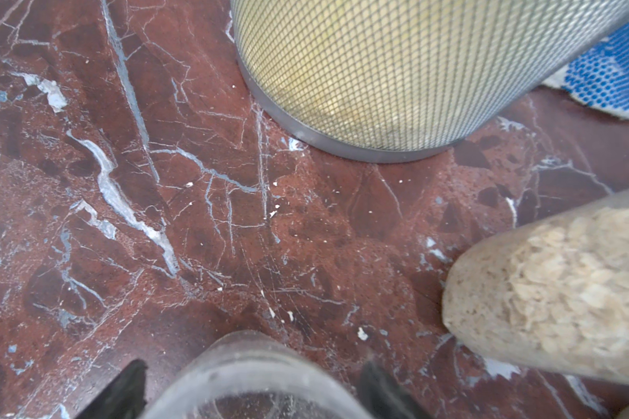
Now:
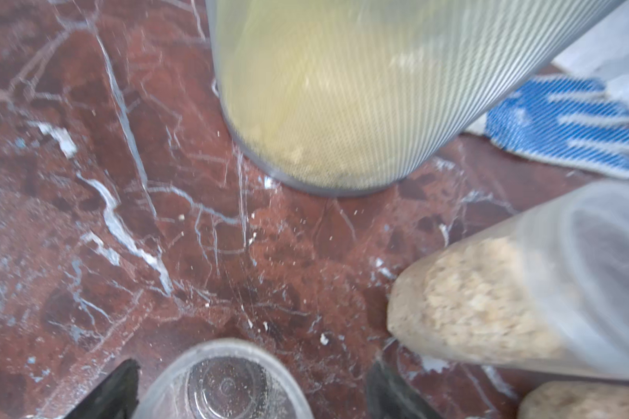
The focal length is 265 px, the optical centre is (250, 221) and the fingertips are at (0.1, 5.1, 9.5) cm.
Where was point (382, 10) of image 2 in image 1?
out of view
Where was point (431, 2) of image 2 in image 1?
out of view
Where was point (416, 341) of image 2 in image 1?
[487, 342]
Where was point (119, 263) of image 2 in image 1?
[115, 237]
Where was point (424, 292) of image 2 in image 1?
[509, 280]
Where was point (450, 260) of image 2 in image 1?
[548, 238]
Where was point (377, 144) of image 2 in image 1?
[437, 90]
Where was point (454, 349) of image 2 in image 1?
[553, 357]
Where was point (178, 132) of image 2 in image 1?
[186, 84]
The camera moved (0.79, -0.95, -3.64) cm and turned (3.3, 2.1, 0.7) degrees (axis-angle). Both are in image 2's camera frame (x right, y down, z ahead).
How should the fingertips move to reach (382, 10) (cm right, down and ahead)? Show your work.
In image 1: out of view, so can't triangulate
Estimated depth ≈ 9.9 cm
Right of the camera ≈ 4.9 cm
Down from the camera ≈ -7.3 cm
From the fingertips = (right, down, depth) - fingertips = (4.9, -7.3, 9.9) - (0.1, 5.1, 9.5) = (4.8, -12.4, 0.4) cm
Between the fingers? no
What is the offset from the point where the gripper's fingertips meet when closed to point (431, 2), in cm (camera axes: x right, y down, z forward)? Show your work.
In image 1: out of view, so can't triangulate
Estimated depth ≈ 9.4 cm
Right of the camera ≈ 6.5 cm
Down from the camera ≈ -7.2 cm
From the fingertips = (right, down, depth) - fingertips = (6.5, -7.2, 9.4) - (0.1, 5.1, 9.5) = (6.4, -12.3, -0.1) cm
Between the fingers? no
